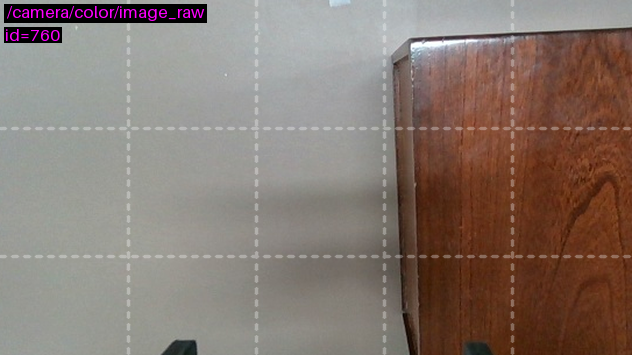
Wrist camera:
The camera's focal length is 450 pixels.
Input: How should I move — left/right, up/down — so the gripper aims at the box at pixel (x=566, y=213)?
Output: Right 179 mm / up 18 mm.
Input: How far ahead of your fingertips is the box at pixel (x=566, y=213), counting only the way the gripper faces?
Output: 207 mm.
